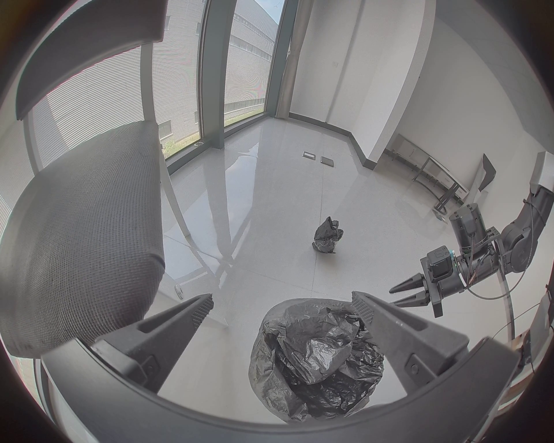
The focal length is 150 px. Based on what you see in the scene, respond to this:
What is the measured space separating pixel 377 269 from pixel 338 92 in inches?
101.54

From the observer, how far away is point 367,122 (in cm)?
150.9

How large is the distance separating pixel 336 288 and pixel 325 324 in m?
0.35

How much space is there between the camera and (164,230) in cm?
53.2

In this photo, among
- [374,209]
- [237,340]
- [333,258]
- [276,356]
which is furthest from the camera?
[374,209]

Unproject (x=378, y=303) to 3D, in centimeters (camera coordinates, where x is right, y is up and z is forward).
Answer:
(5.8, -4.6, 6.8)

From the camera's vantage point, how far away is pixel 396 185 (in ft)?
4.29

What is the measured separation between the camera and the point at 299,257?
0.58 m

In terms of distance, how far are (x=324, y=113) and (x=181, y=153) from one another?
7.537ft

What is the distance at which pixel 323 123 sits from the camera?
2.16 m

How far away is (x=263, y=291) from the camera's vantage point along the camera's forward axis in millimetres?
470

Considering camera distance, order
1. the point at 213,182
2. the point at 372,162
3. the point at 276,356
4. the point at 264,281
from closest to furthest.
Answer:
the point at 276,356 → the point at 264,281 → the point at 213,182 → the point at 372,162

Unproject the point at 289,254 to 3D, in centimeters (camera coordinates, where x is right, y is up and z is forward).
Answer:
(4.6, -12.7, 58.0)

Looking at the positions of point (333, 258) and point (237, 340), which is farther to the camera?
point (333, 258)

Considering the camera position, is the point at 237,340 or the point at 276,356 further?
the point at 237,340

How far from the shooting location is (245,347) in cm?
34.8

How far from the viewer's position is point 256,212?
693mm

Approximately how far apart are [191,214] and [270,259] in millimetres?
402

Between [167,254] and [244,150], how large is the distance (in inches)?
36.48

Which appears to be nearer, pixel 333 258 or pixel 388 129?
pixel 333 258

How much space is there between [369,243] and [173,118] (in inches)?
52.59

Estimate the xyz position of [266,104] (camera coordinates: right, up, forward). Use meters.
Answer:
(-0.167, 1.805, 1.912)

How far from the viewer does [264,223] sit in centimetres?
65.7
